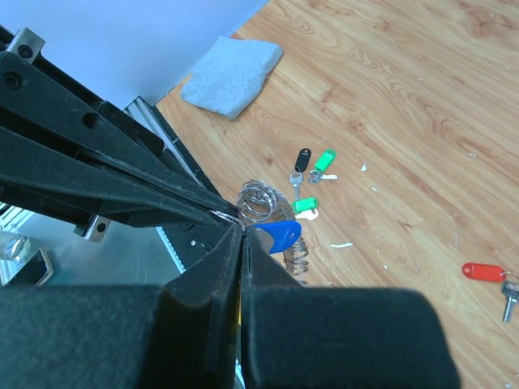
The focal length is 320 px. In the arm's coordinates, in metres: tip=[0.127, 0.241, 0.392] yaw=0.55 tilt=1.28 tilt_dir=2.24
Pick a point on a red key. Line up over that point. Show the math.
Red key: pixel (495, 273)
Where the gripper would land: (340, 295)
Error right in the image ≈ 0.205 m
Error up in the image ≈ 0.022 m
Image right, in the arm's axes = (cos(yaw), sin(yaw)) = (cos(0.55), sin(0.55)) = (0.853, 0.523)
Image up, in the arm's axes = (-sin(yaw), cos(yaw)) = (-0.523, 0.853)
Move = error right · image right + error up · image up = 0.205 · (0.853, 0.523) + 0.022 · (-0.523, 0.853) = (0.163, 0.126) m
Goal = tip + move = (0.127, 0.241) + (0.163, 0.126) = (0.290, 0.367) m
Length of the move = √(0.163² + 0.126²) = 0.206 m
Lined up before moving (within 0.02 m)? 0.206 ≥ 0.02, so no
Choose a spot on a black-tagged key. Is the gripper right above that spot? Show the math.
Black-tagged key: pixel (303, 158)
Where the gripper would land: (340, 295)
Error right in the image ≈ -0.043 m
Error up in the image ≈ 0.240 m
Image right, in the arm's axes = (cos(yaw), sin(yaw)) = (cos(0.55), sin(0.55)) = (0.853, 0.523)
Image up, in the arm's axes = (-sin(yaw), cos(yaw)) = (-0.523, 0.853)
Move = error right · image right + error up · image up = -0.043 · (0.853, 0.523) + 0.240 · (-0.523, 0.853) = (-0.162, 0.182) m
Goal = tip + move = (0.127, 0.241) + (-0.162, 0.182) = (-0.035, 0.423) m
Length of the move = √((-0.162)² + 0.182²) = 0.244 m
Lined up (within 0.02 m)? 0.244 ≥ 0.02, so no
